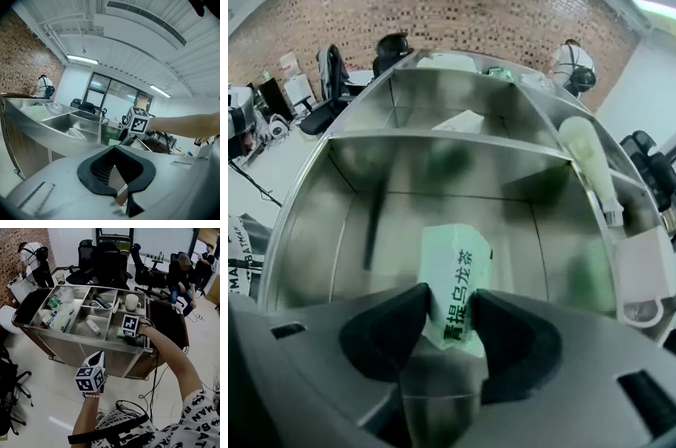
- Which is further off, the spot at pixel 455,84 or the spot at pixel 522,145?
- The spot at pixel 455,84
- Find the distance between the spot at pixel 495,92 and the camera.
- Roughly 8.1 inches
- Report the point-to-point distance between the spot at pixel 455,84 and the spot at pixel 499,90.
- Roughly 3.2 inches
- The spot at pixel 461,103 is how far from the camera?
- Roughly 9.2 inches
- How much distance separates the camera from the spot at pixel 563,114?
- Roughly 8.7 inches
